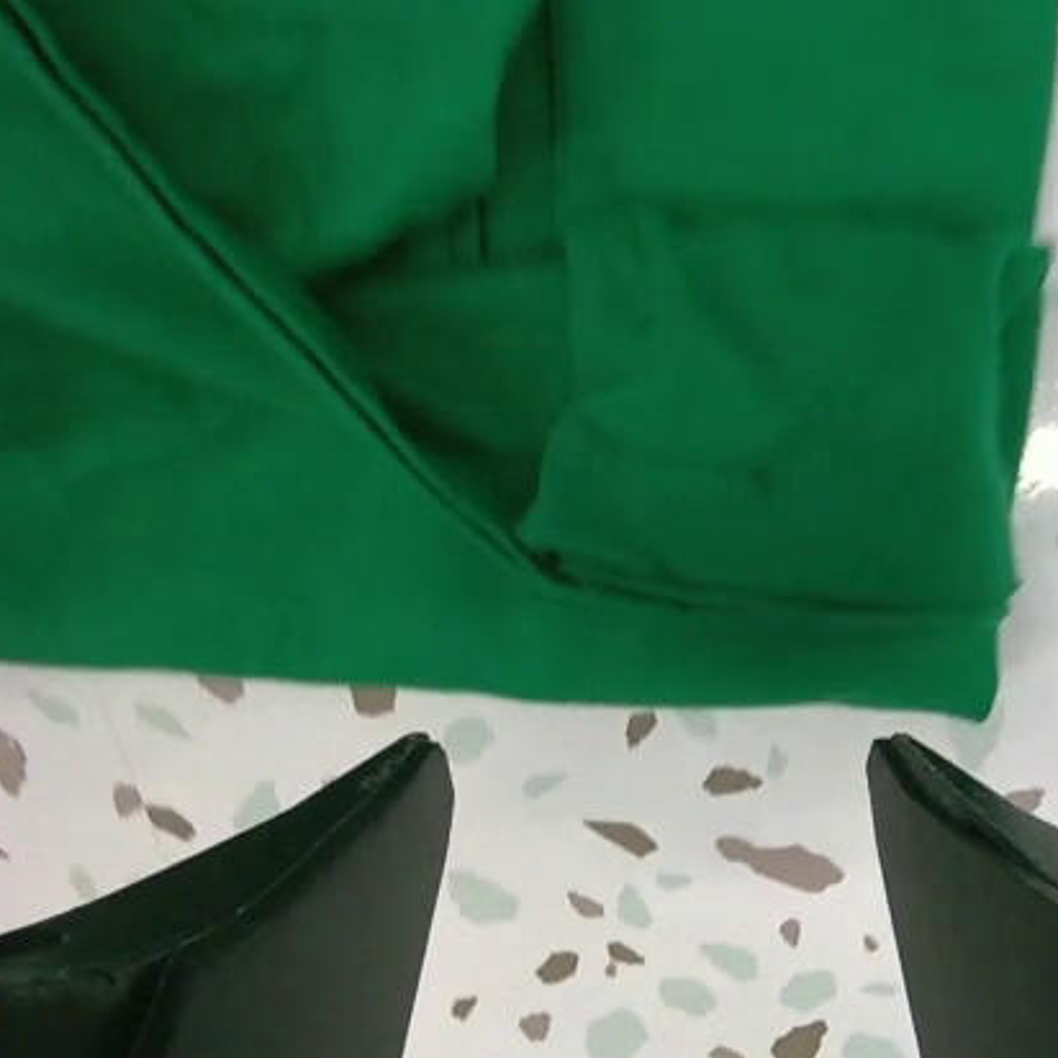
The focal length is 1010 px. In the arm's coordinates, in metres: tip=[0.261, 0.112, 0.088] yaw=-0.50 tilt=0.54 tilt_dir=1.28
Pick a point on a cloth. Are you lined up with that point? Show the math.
Cloth: at (466, 335)
Spot straight below the gripper: (697, 616)
Error right in the picture ≈ -0.045 m
Error up in the picture ≈ 0.055 m
Picture right, in the arm's axes = (cos(yaw), sin(yaw)) = (cos(-0.50), sin(-0.50)) = (0.878, -0.479)
Picture up, in the arm's axes = (-sin(yaw), cos(yaw)) = (0.479, 0.878)
Move = error right × picture right + error up × picture up = -0.045 × (0.878, -0.479) + 0.055 × (0.479, 0.878) = (-0.013, 0.070) m
Goal = tip + move = (0.261, 0.112) + (-0.013, 0.070) = (0.248, 0.182) m
Length of the move = √((-0.013)² + 0.070²) = 0.071 m
Lined up (within 0.02 m)? 0.071 ≥ 0.02, so no
